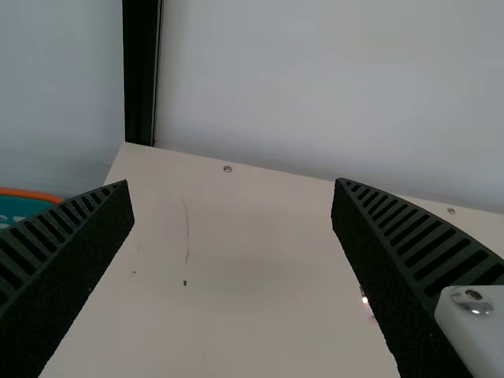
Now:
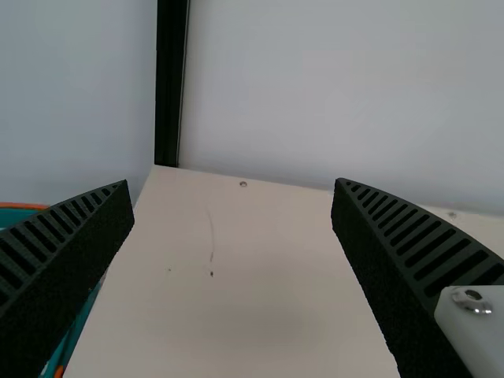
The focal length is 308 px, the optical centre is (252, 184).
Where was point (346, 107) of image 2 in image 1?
[350, 87]
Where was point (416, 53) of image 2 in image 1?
[439, 28]
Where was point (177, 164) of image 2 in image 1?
[152, 141]
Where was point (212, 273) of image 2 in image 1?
[185, 282]
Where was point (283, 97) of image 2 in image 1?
[277, 70]
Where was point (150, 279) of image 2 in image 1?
[112, 288]
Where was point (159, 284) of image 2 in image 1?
[122, 295]
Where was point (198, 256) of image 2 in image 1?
[169, 258]
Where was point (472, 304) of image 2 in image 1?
on the gripper
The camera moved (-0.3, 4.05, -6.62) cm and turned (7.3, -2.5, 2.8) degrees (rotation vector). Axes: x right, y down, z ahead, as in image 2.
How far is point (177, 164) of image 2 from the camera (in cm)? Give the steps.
Same point in image 1: (152, 141)
Lens distortion: small
With the camera's turn undone = (152, 141) rotated by (-7.3, 2.5, -2.8) degrees = (166, 185)
Shift in y = 185 - 164 = 21 px
Pixels from centre = 185 - 184 = 1 px
Depth = (focal length * move down - pixels from centre * move ahead) / shift = (308 * 4.05 - 1 * (-6.62)) / 21 = (1247.4 - (-6.62)) / 21 = 1254.02 / 21 = 59.7 cm
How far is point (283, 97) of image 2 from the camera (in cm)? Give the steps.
Same point in image 1: (277, 70)
Lens distortion: small
With the camera's turn undone = (277, 70) rotated by (-7.3, 2.5, -2.8) degrees = (285, 111)
Shift in y = 111 - 97 = 14 px
Pixels from centre = 111 - 184 = -73 px
Depth = (focal length * move down - pixels from centre * move ahead) / shift = (308 * 4.05 - (-73) * (-6.62)) / 14 = (1247.4 - 483.26) / 14 = 764.14 / 14 = 54.6 cm
